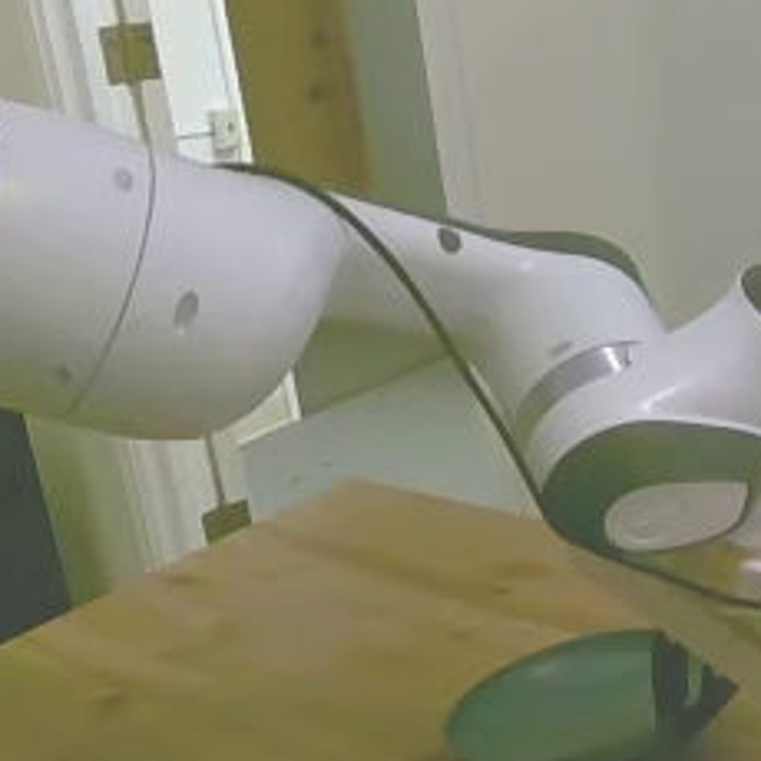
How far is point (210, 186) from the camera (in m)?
0.478
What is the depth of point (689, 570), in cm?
68.9
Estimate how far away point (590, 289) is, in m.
0.651
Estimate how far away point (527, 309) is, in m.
0.649
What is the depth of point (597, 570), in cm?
78.6
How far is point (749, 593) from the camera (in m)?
0.674
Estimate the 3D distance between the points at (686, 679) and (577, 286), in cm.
27.7
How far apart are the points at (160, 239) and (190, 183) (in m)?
0.030
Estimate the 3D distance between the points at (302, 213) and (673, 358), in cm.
18.4
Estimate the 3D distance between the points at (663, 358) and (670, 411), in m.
0.027
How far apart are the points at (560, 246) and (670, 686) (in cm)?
29.6
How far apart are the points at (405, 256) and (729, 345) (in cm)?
15.7
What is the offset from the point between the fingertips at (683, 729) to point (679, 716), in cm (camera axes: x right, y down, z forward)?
-0.3, -1.2, -1.2
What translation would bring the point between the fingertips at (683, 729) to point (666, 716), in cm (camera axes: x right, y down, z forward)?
-1.2, -1.3, -1.4
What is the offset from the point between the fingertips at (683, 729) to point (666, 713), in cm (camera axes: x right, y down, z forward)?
-1.2, -1.5, -1.6
